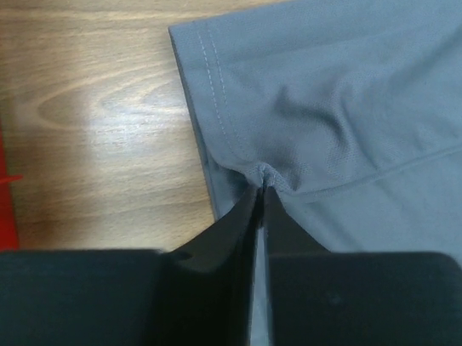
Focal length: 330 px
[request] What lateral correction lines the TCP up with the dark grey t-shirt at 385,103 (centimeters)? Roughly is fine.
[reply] 8 to the right
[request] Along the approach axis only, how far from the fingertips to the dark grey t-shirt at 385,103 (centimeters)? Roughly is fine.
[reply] 9
